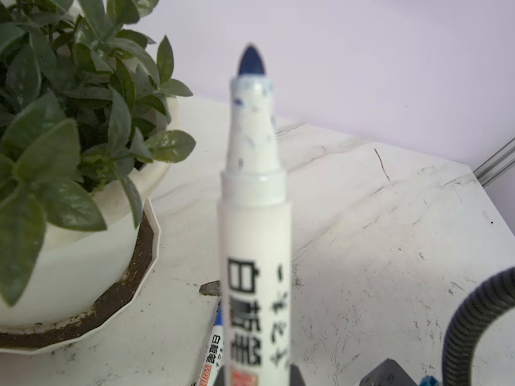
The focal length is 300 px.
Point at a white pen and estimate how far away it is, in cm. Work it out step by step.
Position in the image: (258, 309)
Opposite edges: (221, 264), (290, 264)
Span in the image = 290 - 221 = 69 px
Physical span ≈ 1.2 cm
Depth = focal length * physical span / span in the image = 300 * 1.2 / 69 = 5.2 cm
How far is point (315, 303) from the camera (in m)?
0.31
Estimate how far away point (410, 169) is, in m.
0.54
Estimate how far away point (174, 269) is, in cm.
27.4
